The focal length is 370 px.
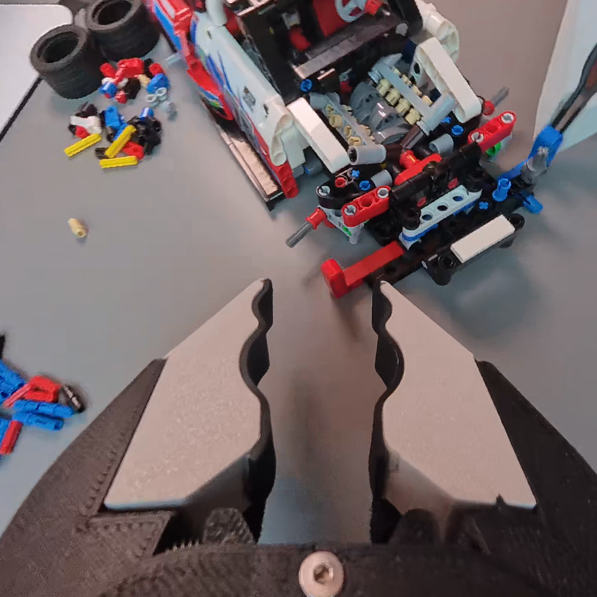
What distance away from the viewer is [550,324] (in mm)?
150

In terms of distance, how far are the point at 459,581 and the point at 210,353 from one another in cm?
7.1

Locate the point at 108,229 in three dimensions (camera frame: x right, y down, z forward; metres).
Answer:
(-0.108, -0.038, 0.226)

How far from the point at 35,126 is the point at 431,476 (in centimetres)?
32.9

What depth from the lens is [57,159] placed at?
26.0cm

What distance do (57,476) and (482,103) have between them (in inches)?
7.85

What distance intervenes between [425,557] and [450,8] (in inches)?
11.53

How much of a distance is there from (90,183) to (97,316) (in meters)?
0.092

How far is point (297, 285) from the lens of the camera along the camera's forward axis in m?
0.185

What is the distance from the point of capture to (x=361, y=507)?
14.0cm

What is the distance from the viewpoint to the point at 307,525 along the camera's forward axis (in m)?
0.142

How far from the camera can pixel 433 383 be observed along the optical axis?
84mm

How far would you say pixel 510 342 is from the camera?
151mm

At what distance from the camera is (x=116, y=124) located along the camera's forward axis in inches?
9.89

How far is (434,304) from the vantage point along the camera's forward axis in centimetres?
16.5

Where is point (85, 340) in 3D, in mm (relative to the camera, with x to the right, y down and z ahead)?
(-108, 23, 199)

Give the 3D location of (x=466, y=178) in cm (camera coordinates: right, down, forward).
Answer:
(7.4, -5.2, 16.3)
